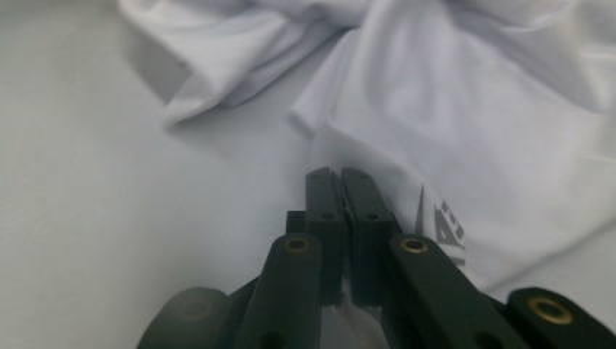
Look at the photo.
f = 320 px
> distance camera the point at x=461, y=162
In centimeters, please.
About 14.5 centimeters
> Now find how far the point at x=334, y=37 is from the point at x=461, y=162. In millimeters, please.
About 95 millimeters
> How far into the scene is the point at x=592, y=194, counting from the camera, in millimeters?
About 145 millimeters
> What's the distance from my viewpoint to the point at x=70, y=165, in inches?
About 4.9 inches
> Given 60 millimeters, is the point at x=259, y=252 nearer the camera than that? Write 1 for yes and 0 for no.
0
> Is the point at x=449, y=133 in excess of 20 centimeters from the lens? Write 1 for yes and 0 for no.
0
